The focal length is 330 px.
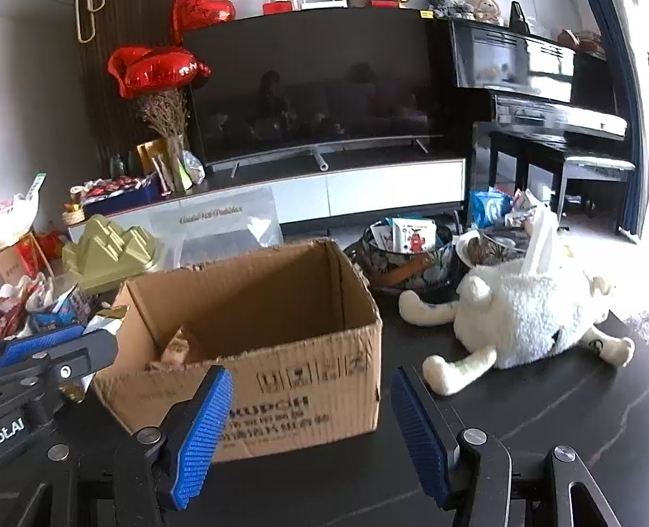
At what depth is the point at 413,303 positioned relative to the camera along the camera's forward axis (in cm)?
43.5

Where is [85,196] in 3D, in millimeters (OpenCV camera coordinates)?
(-1138, -340, 1262)

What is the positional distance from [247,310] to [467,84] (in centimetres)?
160.3

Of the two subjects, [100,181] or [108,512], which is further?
[100,181]

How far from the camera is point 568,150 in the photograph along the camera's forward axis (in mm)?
1249

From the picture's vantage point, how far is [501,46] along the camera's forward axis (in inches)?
49.78

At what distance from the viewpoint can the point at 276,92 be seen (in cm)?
143.0

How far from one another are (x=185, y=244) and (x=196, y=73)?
1112 millimetres

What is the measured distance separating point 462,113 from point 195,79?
1282 mm

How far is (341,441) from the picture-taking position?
29.7 cm

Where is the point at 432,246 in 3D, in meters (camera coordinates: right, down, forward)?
(0.170, -0.028, 0.498)

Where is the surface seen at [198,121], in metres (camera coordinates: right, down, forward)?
(-0.601, -0.697, 1.412)

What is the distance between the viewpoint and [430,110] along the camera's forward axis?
1.565 m

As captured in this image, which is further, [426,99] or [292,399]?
[426,99]

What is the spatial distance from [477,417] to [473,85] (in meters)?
1.624

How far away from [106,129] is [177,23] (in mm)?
700

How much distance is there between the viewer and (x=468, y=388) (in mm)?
333

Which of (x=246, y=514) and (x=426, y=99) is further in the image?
(x=426, y=99)

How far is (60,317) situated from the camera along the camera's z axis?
1.090 feet

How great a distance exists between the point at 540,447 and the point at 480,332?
0.504 feet

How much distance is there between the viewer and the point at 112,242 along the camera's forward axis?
17.65 inches

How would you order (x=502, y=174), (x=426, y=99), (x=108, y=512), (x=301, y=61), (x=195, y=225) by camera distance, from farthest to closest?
(x=502, y=174) → (x=426, y=99) → (x=301, y=61) → (x=195, y=225) → (x=108, y=512)

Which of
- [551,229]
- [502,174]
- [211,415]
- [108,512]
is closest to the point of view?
[211,415]
